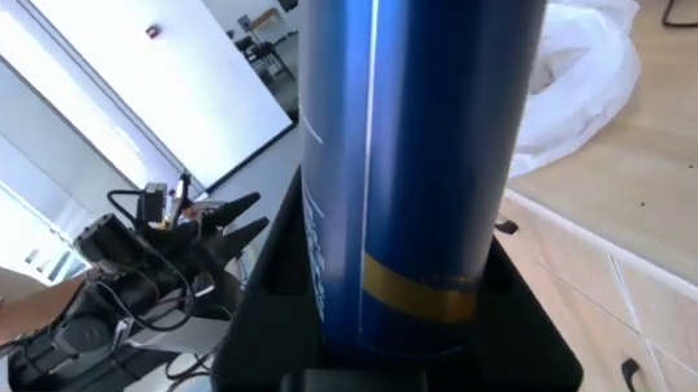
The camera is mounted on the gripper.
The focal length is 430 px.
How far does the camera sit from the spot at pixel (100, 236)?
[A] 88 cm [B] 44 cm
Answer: B
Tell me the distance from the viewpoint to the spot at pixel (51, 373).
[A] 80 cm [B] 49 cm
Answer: B
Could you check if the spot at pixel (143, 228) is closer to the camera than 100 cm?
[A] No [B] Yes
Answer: B
